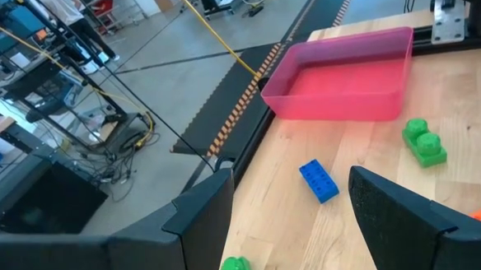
if the hand moves 40 cm straight ahead, does it still fall short of the blue block near x=318, y=182 Answer: no
For alignment with the blue block near x=318, y=182, what lateral step should the arm take? Answer: right 7 cm
